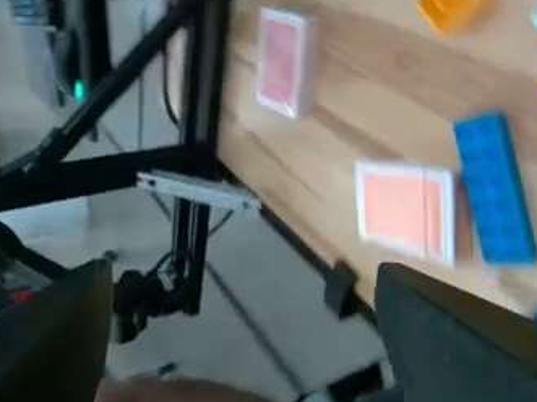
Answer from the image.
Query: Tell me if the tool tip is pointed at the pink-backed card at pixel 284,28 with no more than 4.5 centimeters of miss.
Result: nope
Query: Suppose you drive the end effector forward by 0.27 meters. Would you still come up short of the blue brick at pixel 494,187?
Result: nope
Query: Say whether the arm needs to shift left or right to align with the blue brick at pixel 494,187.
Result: right
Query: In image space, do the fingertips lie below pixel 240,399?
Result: nope
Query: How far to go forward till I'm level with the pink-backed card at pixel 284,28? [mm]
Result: approximately 410 millimeters
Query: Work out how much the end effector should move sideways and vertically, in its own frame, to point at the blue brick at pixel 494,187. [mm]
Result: 178 millimeters right; 58 millimeters down
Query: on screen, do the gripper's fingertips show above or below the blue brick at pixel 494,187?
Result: below
